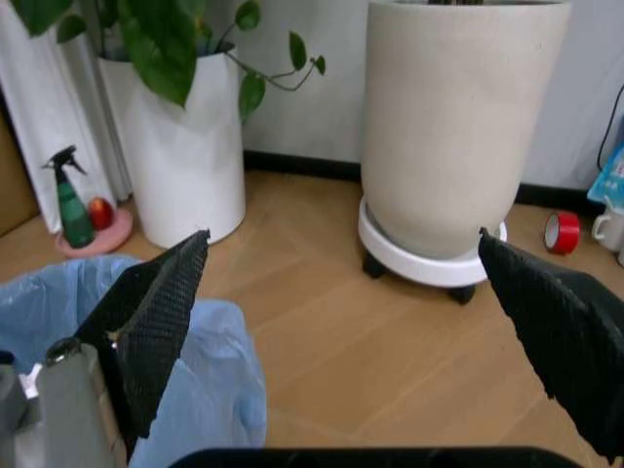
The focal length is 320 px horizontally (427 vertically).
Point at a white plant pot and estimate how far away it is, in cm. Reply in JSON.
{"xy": [458, 75], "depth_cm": 56.2}
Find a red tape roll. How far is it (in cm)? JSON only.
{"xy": [562, 234], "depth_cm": 88.0}
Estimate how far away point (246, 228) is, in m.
1.034
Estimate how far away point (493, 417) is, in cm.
59.5
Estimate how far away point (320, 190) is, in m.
1.214
